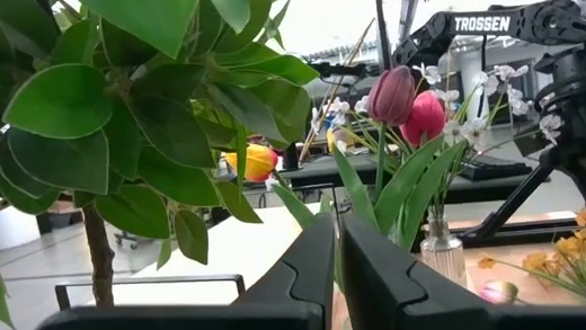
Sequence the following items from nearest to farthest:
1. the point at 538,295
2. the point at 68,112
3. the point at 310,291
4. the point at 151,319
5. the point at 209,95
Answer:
the point at 151,319 < the point at 310,291 < the point at 68,112 < the point at 209,95 < the point at 538,295

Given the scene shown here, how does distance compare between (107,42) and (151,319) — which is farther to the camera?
(107,42)

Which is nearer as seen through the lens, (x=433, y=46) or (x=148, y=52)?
(x=148, y=52)

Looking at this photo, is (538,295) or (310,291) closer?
(310,291)

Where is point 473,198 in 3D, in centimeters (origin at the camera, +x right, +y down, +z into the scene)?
(46.0, 8.6, 91.3)

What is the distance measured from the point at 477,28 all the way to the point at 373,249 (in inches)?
23.29

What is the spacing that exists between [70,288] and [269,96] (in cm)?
35.1

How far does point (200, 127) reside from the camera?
11.0 cm

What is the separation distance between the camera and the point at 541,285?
511 millimetres

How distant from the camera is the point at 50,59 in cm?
10.4

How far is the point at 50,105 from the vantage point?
82mm

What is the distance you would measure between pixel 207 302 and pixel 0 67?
0.270 m

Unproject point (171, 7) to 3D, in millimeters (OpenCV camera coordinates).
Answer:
(-23, -30, 69)

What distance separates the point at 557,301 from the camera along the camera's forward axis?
1.533ft

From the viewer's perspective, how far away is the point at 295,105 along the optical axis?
13.5cm

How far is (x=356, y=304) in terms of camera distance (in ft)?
0.268

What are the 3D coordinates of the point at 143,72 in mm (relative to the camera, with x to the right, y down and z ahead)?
(-46, -28, 113)

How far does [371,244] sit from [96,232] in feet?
0.468

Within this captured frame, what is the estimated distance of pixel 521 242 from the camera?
664mm

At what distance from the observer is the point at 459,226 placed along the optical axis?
76.6 centimetres

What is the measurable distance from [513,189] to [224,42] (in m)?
0.943

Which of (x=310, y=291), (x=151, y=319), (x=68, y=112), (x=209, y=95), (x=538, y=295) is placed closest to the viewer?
(x=151, y=319)

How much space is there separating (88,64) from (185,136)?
30mm
